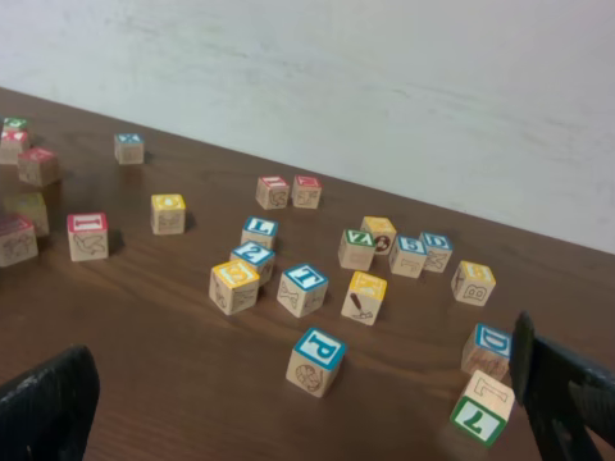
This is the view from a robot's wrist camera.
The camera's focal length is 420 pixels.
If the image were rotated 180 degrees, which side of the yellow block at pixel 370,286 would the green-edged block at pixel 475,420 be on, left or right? left
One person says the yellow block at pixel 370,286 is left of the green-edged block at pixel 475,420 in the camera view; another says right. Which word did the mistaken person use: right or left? right
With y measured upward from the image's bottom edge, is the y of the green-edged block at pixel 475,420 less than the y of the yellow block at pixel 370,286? yes
